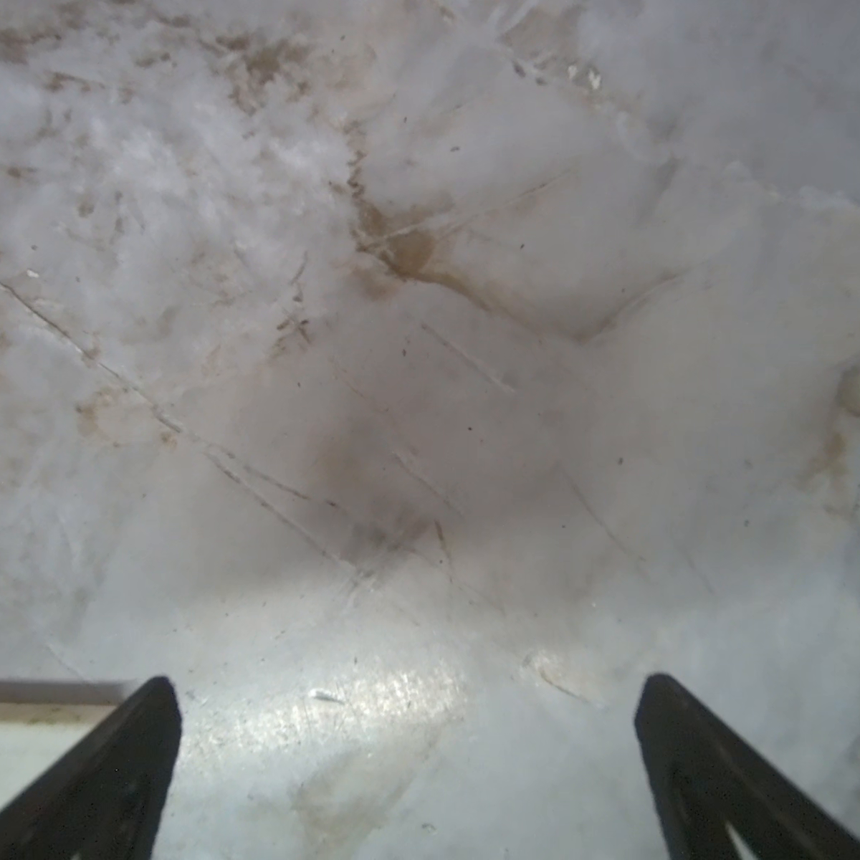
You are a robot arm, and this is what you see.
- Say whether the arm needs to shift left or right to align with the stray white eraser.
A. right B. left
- B
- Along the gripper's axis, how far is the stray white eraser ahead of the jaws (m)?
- 0.017 meters
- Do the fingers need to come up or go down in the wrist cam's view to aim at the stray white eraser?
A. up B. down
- B
